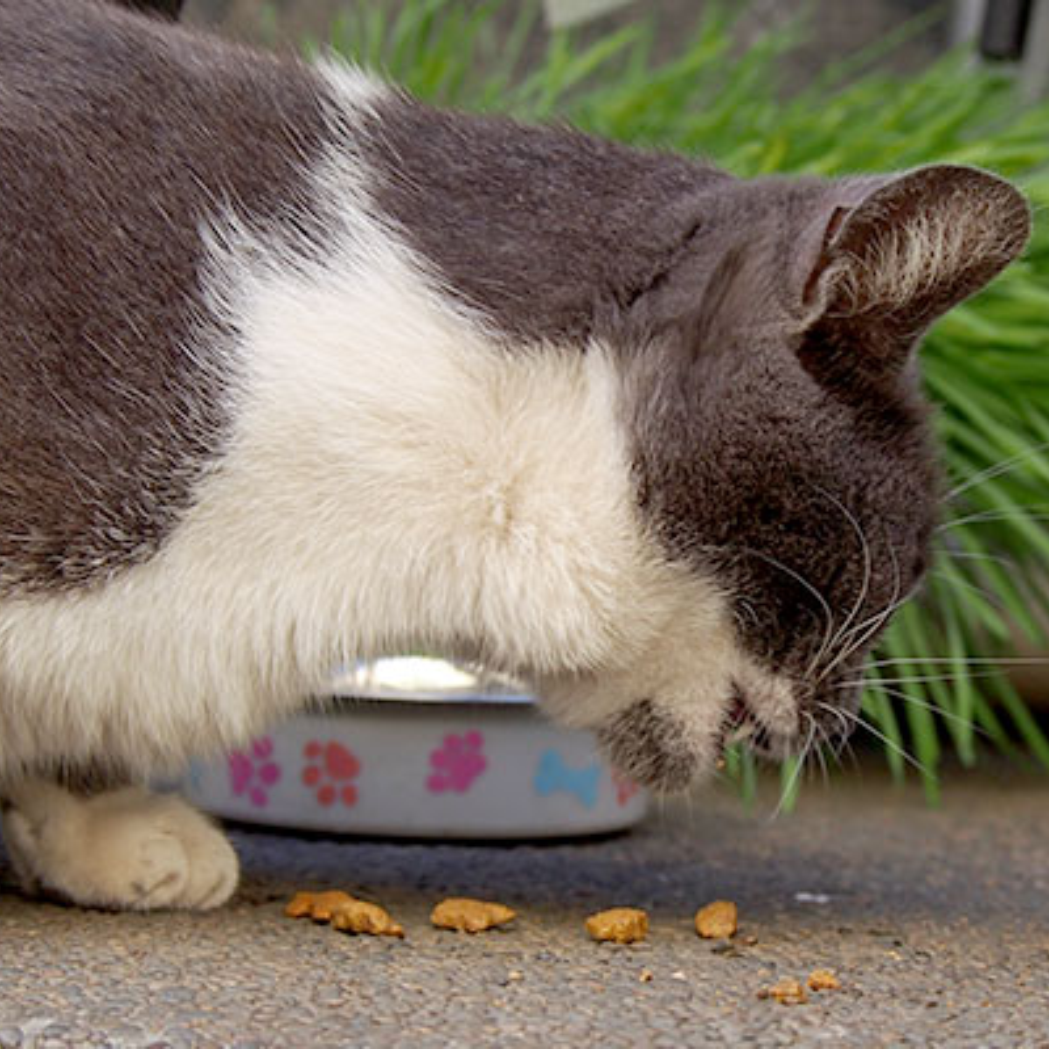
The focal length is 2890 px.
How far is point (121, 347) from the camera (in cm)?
70.6
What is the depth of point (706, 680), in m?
0.75
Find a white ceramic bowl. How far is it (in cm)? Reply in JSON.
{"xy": [423, 764], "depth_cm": 90.0}
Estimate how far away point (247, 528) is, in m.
0.72
